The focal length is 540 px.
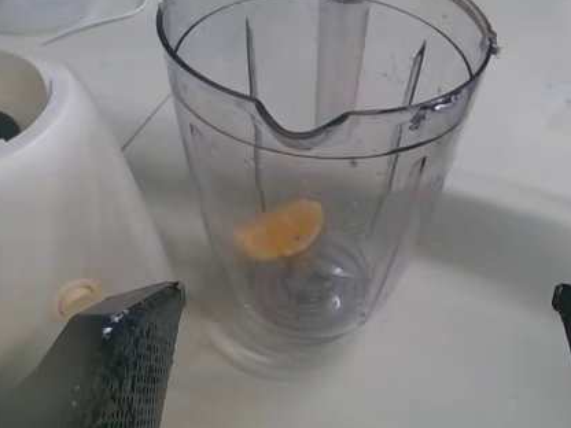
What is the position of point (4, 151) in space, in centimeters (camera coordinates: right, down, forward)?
(-9.9, -2.2, 20.0)

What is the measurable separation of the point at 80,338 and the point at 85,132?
0.574 ft

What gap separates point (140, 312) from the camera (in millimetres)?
78

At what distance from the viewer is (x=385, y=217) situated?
21.9 centimetres

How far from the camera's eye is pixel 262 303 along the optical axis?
0.263m

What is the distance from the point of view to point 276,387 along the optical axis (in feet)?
0.964

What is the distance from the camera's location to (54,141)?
212 millimetres

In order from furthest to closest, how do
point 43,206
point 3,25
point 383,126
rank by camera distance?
point 3,25
point 43,206
point 383,126

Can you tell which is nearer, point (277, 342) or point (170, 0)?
point (170, 0)

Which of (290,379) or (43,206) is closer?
(43,206)

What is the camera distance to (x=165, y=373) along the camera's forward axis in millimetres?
88

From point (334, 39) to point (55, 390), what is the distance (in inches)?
9.29

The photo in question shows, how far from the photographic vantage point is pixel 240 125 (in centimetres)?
17.2

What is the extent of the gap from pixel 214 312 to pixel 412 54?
0.184 metres

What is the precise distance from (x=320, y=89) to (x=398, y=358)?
0.513 ft

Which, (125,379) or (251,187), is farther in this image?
(251,187)

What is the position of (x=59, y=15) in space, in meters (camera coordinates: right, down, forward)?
(-0.216, -0.190, 0.549)

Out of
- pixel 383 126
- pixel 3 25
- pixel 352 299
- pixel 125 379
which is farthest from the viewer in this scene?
pixel 3 25

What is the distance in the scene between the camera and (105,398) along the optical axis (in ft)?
0.208

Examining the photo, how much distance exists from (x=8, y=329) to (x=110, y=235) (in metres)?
0.058

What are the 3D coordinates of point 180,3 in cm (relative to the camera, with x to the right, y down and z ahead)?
(-4.0, -8.2, 22.0)

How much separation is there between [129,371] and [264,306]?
19.6 centimetres

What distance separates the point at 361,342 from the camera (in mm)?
313
